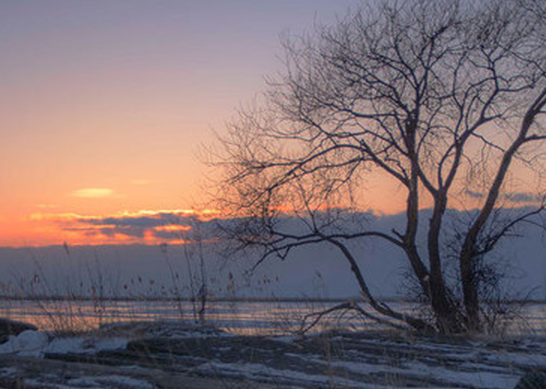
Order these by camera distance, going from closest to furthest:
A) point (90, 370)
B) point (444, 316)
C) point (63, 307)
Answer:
point (90, 370) → point (63, 307) → point (444, 316)

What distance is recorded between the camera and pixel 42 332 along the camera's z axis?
635cm

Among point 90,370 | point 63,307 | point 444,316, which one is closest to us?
point 90,370

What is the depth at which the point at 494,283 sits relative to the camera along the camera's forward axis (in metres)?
10.2

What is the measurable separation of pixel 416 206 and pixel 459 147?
1076 mm

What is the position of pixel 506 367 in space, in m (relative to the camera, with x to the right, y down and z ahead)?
(1.99, 1.48, 5.73)

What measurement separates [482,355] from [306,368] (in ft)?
7.23

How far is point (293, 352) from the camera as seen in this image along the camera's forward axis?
5.90 meters

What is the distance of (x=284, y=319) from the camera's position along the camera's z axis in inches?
367

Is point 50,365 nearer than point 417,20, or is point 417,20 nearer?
point 50,365

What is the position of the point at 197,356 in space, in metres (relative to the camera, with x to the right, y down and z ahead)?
(-0.60, 1.29, 5.41)

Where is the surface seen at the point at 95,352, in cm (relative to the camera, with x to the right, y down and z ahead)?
(-140, 125, 543)

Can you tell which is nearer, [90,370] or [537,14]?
[90,370]

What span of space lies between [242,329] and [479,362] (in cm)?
381

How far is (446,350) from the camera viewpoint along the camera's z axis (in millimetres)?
6614

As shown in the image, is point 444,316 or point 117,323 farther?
point 444,316

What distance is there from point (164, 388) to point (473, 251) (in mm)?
7234

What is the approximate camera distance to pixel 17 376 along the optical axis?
12.9 feet

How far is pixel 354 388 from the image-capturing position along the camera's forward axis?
4280 millimetres

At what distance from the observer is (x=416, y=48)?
10350mm

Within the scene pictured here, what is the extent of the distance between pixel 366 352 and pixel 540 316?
533 cm

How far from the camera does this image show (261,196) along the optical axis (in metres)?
10.5

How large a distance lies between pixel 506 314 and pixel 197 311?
15.3 ft
